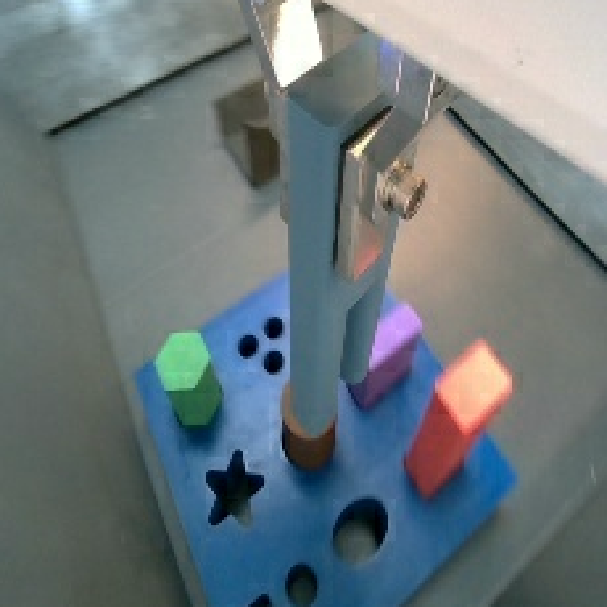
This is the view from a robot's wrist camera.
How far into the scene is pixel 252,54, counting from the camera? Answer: 25.5 inches
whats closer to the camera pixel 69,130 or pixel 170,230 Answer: pixel 170,230
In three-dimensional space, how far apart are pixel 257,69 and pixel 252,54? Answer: 1.3 inches
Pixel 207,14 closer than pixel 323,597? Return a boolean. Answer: false
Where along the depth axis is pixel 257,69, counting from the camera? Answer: 24.8 inches
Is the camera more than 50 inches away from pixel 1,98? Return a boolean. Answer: false
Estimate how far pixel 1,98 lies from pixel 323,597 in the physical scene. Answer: 23.4 inches
